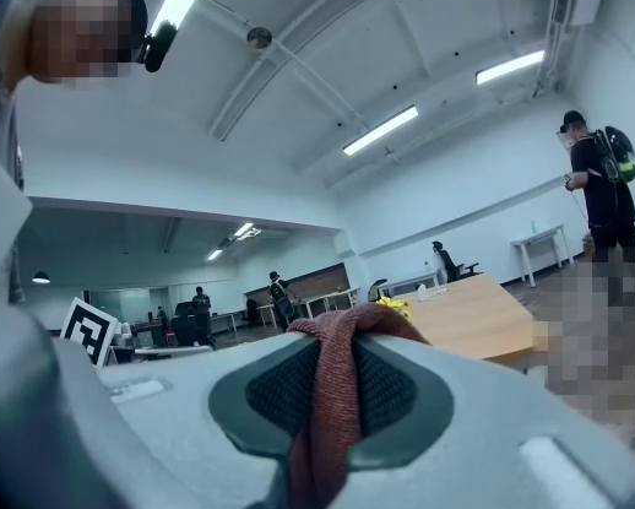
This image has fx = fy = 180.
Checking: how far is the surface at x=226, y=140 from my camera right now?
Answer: Around 238 cm.
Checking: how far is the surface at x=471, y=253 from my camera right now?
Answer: Around 267 cm.
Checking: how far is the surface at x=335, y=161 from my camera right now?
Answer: Around 341 cm.
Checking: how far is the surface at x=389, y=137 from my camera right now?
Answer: Around 289 cm.
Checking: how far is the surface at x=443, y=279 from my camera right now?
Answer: Around 294 cm.
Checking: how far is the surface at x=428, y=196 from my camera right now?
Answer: Around 301 cm.
